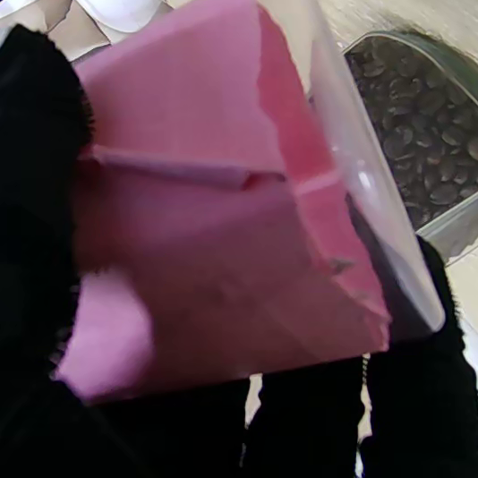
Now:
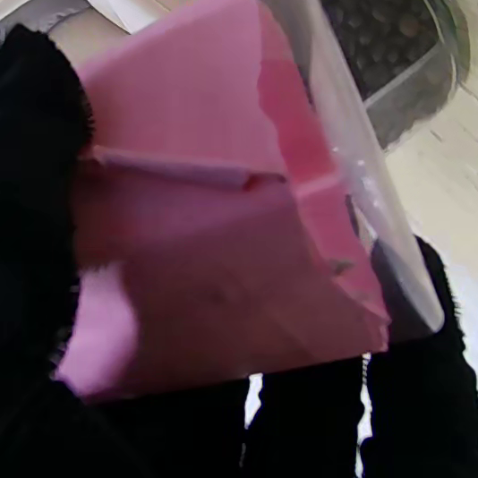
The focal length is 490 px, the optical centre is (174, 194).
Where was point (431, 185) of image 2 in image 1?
[477, 282]
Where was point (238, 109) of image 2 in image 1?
moved
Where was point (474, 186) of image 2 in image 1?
out of view
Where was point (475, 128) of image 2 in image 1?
out of view
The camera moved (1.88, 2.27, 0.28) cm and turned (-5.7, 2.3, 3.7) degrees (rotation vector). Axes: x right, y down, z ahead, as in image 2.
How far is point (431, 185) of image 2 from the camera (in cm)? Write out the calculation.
In image 1: (477, 282)
Lens distortion: small
Without the rotation = (477, 282) rotated by (5.7, -2.3, -3.7) degrees = (451, 213)
Disparity in y = 213 - 185 = 28 px
Pixels from centre = 213 - 194 = 19 px
Depth = (focal length × move down - pixels from centre × move ahead) / disparity = (490 × 2.27 - 19 × 0.28) / 28 = (1112.3 - 5.32) / 28 = 1106.98 / 28 = 39.5 cm
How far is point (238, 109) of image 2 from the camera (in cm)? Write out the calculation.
In image 1: it moved, so can't triangulate
Estimated depth ≈ 7.9 cm
